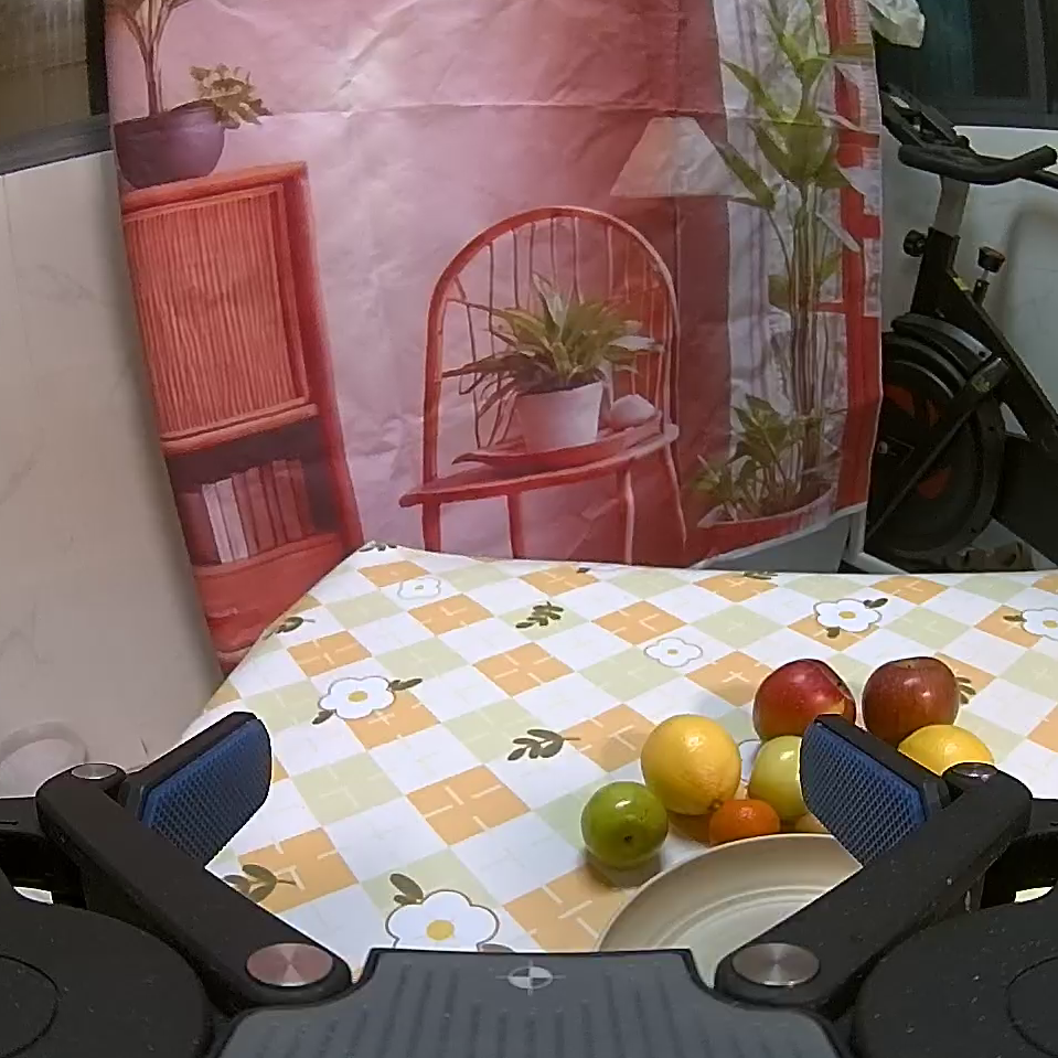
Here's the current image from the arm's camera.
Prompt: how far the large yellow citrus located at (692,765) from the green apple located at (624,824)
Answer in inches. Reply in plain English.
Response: ~2 inches

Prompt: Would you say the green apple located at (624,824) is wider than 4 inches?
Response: nope

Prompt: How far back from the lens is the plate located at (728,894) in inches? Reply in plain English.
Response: It's roughly 15 inches from the lens.

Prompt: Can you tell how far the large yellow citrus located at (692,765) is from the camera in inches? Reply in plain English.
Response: Its depth is about 17 inches.

